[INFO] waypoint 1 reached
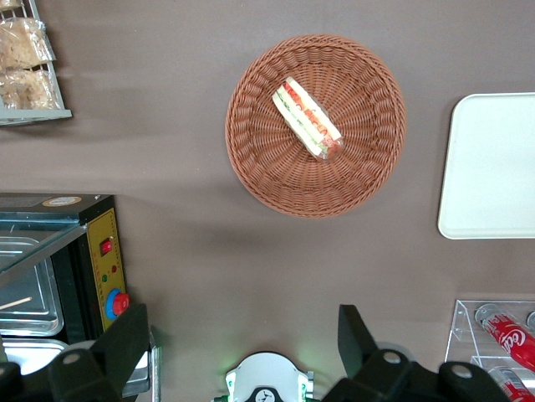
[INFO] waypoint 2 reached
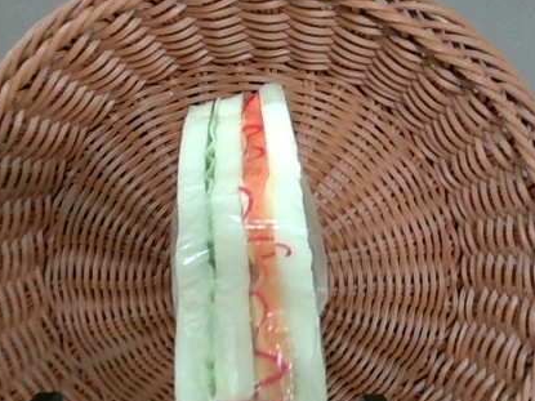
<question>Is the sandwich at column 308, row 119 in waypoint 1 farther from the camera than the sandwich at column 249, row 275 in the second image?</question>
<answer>Yep.</answer>
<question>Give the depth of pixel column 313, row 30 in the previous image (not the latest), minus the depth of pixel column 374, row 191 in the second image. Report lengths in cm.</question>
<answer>28 centimetres.</answer>
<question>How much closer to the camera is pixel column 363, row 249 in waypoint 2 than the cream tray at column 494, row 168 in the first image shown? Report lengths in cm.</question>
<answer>33 centimetres.</answer>
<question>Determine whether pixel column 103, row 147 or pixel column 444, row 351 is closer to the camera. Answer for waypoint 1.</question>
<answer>Pixel column 103, row 147.</answer>
